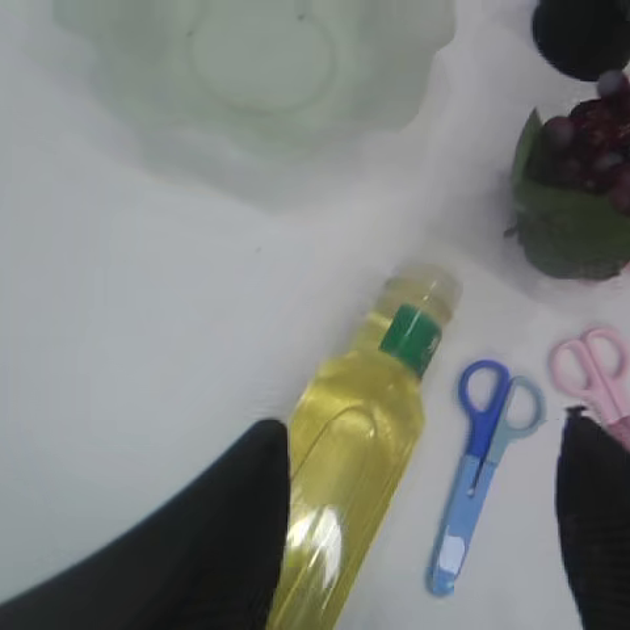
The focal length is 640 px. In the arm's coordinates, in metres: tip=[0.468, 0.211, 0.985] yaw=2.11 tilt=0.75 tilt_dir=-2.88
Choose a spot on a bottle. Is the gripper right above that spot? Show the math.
Bottle: pixel (353, 460)
Spot straight below the gripper: (319, 500)
Error right in the image: about 0.014 m
Error up in the image: about 0.017 m
Image right, in the arm's axes = (cos(yaw), sin(yaw)) = (cos(2.11), sin(2.11)) = (-0.513, 0.858)
Image up, in the arm's axes = (-sin(yaw), cos(yaw)) = (-0.858, -0.513)
Move = error right * image right + error up * image up = 0.014 * (-0.513, 0.858) + 0.017 * (-0.858, -0.513) = (-0.022, 0.003) m
Target = tip + move = (0.468, 0.211) + (-0.022, 0.003) = (0.446, 0.214) m
Length of the move = sqrt((-0.022)^2 + 0.003^2) = 0.022 m
Lined up (within 0.02 m)? 0.022 >= 0.02, so no
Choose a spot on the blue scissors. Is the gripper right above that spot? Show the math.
Blue scissors: pixel (478, 460)
Spot straight below the gripper: (319, 500)
Error right in the image: about 0.089 m
Error up in the image: about 0.025 m
Image right, in the arm's axes = (cos(yaw), sin(yaw)) = (cos(2.11), sin(2.11)) = (-0.513, 0.858)
Image up, in the arm's axes = (-sin(yaw), cos(yaw)) = (-0.858, -0.513)
Move = error right * image right + error up * image up = 0.089 * (-0.513, 0.858) + 0.025 * (-0.858, -0.513) = (-0.067, 0.064) m
Target = tip + move = (0.468, 0.211) + (-0.067, 0.064) = (0.401, 0.275) m
Length of the move = sqrt((-0.067)^2 + 0.064^2) = 0.093 m
Lined up (within 0.02 m)? 0.093 >= 0.02, so no
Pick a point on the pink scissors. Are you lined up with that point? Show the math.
Pink scissors: pixel (603, 386)
Spot straight below the gripper: (319, 500)
Error right in the image: about 0.167 m
Error up in the image: about 0.069 m
Image right, in the arm's axes = (cos(yaw), sin(yaw)) = (cos(2.11), sin(2.11)) = (-0.513, 0.858)
Image up, in the arm's axes = (-sin(yaw), cos(yaw)) = (-0.858, -0.513)
Move = error right * image right + error up * image up = 0.167 * (-0.513, 0.858) + 0.069 * (-0.858, -0.513) = (-0.145, 0.108) m
Target = tip + move = (0.468, 0.211) + (-0.145, 0.108) = (0.323, 0.319) m
Length of the move = sqrt((-0.145)^2 + 0.108^2) = 0.181 m
Lined up (within 0.02 m)? 0.181 >= 0.02, so no
